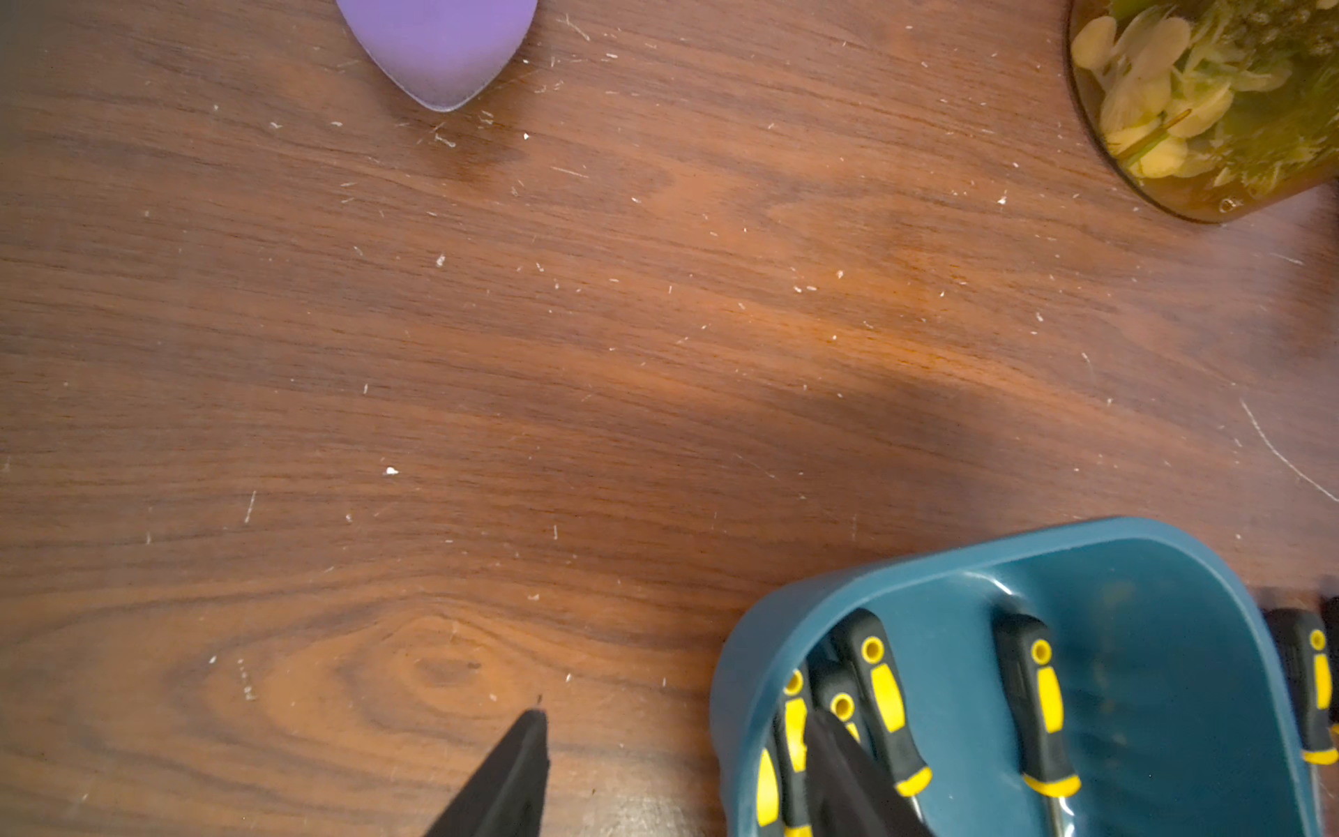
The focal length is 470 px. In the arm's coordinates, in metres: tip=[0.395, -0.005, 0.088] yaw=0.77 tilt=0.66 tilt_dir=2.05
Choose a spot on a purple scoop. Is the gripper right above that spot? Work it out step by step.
Purple scoop: pixel (443, 44)
Where the gripper would land: (626, 643)
Error right in the image ≈ -0.066 m
Error up in the image ≈ 0.186 m
Image right, in the arm's axes = (cos(yaw), sin(yaw)) = (cos(0.77), sin(0.77)) = (0.718, 0.696)
Image up, in the arm's axes = (-sin(yaw), cos(yaw)) = (-0.696, 0.718)
Move = error right * image right + error up * image up = -0.066 * (0.718, 0.696) + 0.186 * (-0.696, 0.718) = (-0.177, 0.088) m
Goal = tip + move = (0.395, -0.005) + (-0.177, 0.088) = (0.218, 0.083) m
Distance to move = sqrt((-0.177)^2 + 0.088^2) = 0.198 m
Lined up (within 0.02 m)? 0.198 >= 0.02, so no
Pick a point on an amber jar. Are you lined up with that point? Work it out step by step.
Amber jar: pixel (1206, 82)
Where the gripper would land: (626, 643)
Error right in the image ≈ 0.232 m
Error up in the image ≈ 0.207 m
Image right, in the arm's axes = (cos(yaw), sin(yaw)) = (cos(0.77), sin(0.77)) = (0.718, 0.696)
Image up, in the arm's axes = (-sin(yaw), cos(yaw)) = (-0.696, 0.718)
Move = error right * image right + error up * image up = 0.232 * (0.718, 0.696) + 0.207 * (-0.696, 0.718) = (0.023, 0.310) m
Goal = tip + move = (0.395, -0.005) + (0.023, 0.310) = (0.418, 0.305) m
Distance to move = sqrt(0.023^2 + 0.310^2) = 0.311 m
Lined up (within 0.02 m)? 0.311 >= 0.02, so no
